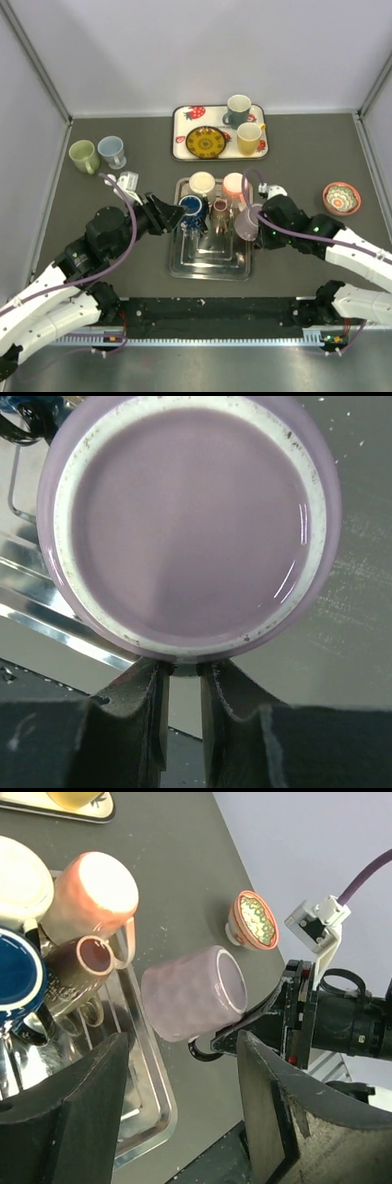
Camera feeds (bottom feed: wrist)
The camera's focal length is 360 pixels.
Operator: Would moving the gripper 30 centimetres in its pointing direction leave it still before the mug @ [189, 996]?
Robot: no
